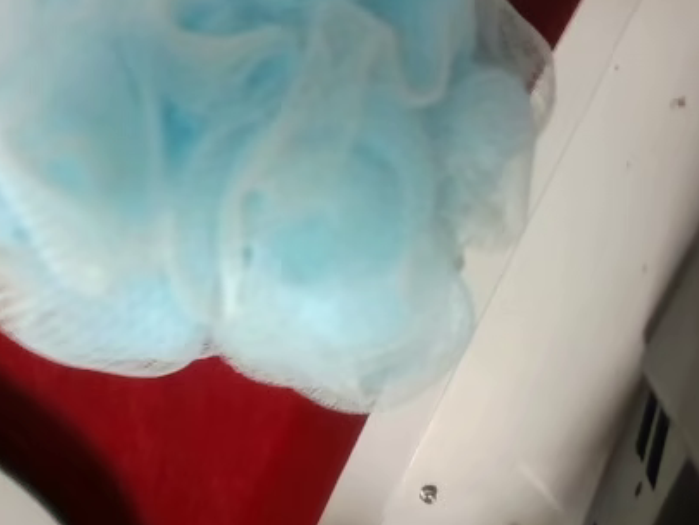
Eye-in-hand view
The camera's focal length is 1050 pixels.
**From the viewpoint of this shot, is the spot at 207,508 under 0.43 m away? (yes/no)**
Yes.

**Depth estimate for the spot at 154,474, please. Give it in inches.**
Approximately 12.6 in.

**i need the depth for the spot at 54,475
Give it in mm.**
Maybe 316 mm.

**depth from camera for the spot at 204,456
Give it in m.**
Roughly 0.322 m from the viewpoint.

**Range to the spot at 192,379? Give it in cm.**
I'd estimate 31.4 cm.

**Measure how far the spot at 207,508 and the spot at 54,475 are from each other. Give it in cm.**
The distance is about 4.8 cm.

